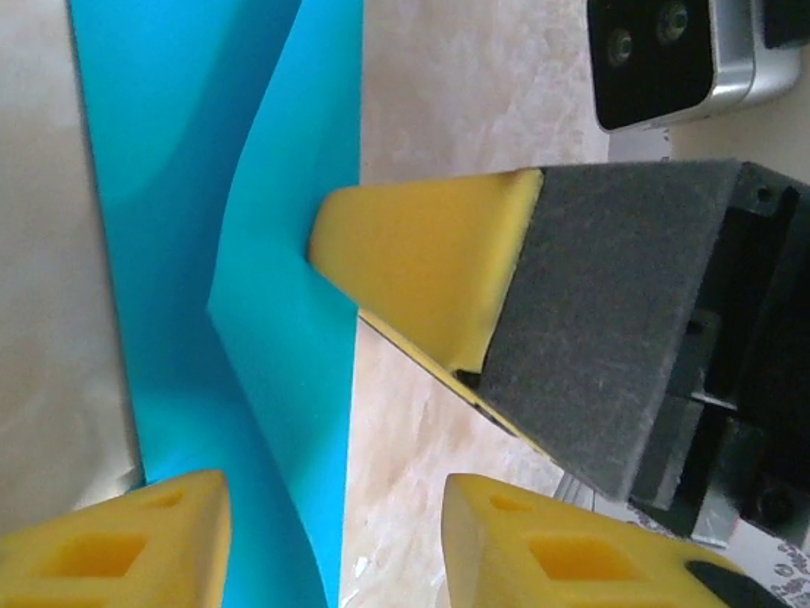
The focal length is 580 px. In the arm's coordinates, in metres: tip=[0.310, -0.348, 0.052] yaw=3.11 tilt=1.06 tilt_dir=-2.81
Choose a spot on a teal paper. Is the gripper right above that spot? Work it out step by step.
Teal paper: at (183, 18)
Spot straight below the gripper: (199, 458)
Error right in the picture ~ 0.000 m
Error up in the picture ~ 0.079 m
Picture right, in the arm's axes = (cos(yaw), sin(yaw)) = (cos(3.11), sin(3.11)) = (-1.000, 0.032)
Picture up, in the arm's axes = (-sin(yaw), cos(yaw)) = (-0.032, -1.000)
Move = error right * picture right + error up * picture up = 0.000 * (-1.000, 0.032) + 0.079 * (-0.032, -1.000) = (-0.003, -0.079) m
New position = tip + move = (0.310, -0.348) + (-0.003, -0.079) = (0.307, -0.427) m
Distance to move = sqrt((-0.003)**2 + (-0.079)**2) = 0.079 m
Lined up (within 0.02 m)? 0.079 >= 0.02, so no
